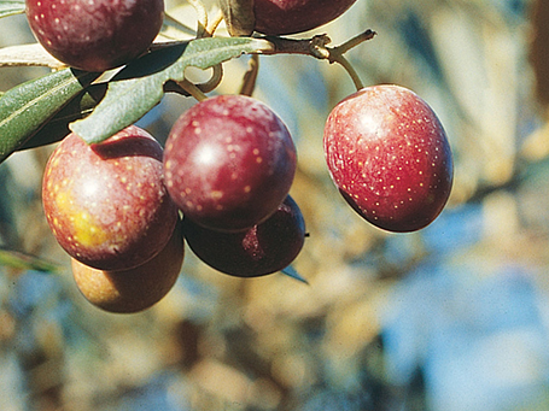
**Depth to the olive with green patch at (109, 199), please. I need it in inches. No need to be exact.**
roughly 6 inches

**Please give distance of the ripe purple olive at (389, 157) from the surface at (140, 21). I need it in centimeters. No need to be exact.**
roughly 4 centimeters

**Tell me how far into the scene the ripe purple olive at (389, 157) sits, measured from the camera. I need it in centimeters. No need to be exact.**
roughly 16 centimeters

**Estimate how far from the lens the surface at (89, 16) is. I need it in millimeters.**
roughly 142 millimeters

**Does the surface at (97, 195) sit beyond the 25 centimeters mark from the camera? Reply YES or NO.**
NO

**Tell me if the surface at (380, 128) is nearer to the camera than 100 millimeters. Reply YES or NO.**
NO

